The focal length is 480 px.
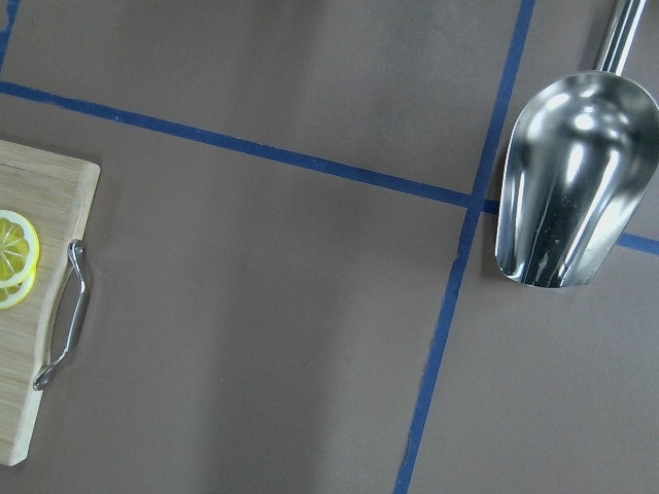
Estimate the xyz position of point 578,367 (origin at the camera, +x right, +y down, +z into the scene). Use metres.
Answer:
(0.180, 0.089, 0.347)

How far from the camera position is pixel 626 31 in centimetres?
30.3

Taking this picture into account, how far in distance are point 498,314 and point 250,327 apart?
18.6 cm

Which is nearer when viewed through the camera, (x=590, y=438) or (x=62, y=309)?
(x=590, y=438)

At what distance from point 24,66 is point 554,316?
460 mm

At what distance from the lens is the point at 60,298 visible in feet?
1.217

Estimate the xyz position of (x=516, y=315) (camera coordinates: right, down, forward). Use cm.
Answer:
(13.7, 5.2, 35.1)

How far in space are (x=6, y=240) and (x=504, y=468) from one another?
40.7 cm

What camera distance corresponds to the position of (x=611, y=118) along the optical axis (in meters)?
0.312

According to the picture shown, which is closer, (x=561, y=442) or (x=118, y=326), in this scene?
(x=561, y=442)

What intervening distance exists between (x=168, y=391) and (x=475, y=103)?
322 mm

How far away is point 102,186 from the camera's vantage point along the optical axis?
37.7 cm

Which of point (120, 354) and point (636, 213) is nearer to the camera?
point (636, 213)

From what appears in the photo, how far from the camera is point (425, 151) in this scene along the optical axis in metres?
0.360

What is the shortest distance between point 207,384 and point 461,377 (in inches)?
7.58

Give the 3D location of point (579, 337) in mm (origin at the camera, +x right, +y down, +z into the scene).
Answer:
(181, 67, 347)

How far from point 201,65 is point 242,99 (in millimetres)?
43

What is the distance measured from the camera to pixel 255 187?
36.8 centimetres

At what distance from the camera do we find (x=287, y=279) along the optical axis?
36.4 cm

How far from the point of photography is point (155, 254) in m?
0.372

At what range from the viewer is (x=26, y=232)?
1.170ft
